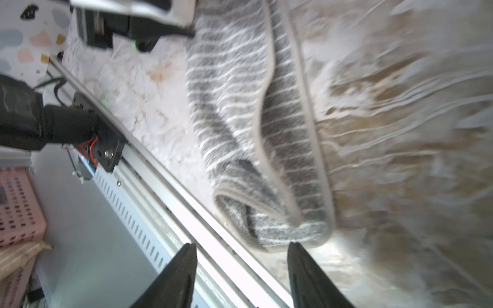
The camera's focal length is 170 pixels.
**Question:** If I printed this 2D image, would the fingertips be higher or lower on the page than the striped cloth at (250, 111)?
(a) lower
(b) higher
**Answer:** a

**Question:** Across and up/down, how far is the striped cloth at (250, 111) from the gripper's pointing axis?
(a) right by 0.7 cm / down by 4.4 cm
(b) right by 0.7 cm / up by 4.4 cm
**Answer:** b

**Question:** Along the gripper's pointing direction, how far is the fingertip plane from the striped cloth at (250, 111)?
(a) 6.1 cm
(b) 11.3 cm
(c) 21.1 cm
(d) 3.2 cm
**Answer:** b

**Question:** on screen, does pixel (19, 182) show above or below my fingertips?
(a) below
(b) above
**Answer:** b

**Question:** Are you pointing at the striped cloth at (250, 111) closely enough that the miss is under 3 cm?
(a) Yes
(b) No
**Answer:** b

